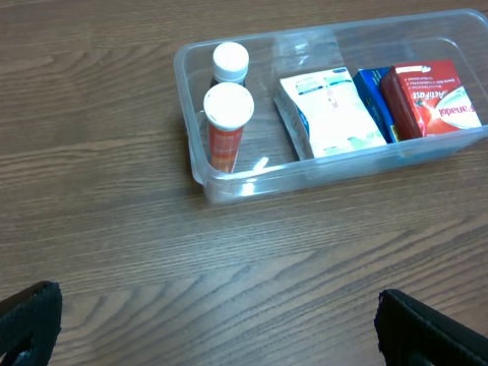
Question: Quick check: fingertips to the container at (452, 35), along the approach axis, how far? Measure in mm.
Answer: 308 millimetres

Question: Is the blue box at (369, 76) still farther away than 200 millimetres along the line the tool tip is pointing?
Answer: yes

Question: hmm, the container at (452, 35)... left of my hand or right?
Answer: right

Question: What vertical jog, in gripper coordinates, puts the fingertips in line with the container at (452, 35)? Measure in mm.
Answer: up by 61 millimetres

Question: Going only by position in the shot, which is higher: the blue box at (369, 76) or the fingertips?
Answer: the blue box at (369, 76)

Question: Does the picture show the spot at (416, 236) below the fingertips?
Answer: no

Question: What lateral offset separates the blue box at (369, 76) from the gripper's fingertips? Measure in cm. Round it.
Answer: right by 17 centimetres

